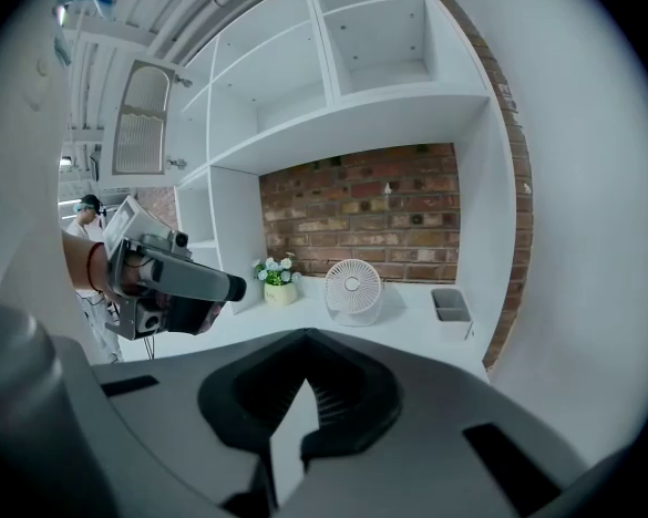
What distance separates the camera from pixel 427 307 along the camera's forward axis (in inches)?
19.70

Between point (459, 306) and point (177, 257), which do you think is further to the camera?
point (459, 306)

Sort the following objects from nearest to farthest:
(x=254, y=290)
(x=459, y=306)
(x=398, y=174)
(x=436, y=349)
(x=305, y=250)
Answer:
(x=436, y=349)
(x=459, y=306)
(x=398, y=174)
(x=254, y=290)
(x=305, y=250)

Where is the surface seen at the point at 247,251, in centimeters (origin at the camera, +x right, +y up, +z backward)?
(-28.2, 2.5, -57.8)

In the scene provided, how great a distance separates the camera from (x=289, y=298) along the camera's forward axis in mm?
609

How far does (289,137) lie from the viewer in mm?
340

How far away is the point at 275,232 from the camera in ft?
2.463

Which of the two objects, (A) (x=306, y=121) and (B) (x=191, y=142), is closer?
(A) (x=306, y=121)

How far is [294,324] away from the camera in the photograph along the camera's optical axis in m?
0.490

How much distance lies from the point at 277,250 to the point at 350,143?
1.805 feet

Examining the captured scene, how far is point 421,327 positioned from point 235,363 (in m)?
0.502

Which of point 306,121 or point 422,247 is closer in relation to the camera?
point 306,121

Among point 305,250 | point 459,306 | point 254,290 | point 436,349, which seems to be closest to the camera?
point 436,349

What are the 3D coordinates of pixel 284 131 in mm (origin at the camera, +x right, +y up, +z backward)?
(-84, 282, -303)

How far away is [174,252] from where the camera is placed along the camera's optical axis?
0.159 m

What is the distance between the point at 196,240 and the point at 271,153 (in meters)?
0.514

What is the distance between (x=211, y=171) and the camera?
40.9 centimetres

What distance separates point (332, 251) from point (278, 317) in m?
0.321

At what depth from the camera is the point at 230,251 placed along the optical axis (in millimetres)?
509

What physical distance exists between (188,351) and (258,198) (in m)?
0.590

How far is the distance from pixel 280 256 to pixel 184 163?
618mm

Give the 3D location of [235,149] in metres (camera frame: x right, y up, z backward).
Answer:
(-0.230, 0.288, -0.353)

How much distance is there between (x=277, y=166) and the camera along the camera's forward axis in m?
0.544
